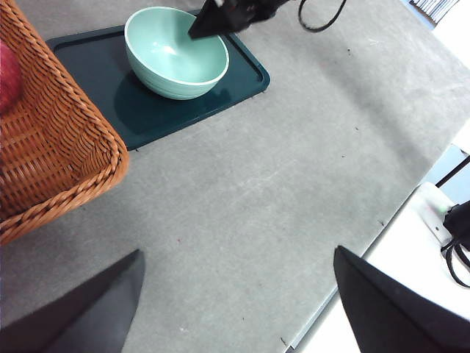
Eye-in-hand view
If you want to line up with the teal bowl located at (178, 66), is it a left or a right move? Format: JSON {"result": "left"}
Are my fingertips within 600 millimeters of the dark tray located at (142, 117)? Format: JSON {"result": true}
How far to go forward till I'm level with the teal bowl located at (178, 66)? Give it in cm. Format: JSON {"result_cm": 36.0}
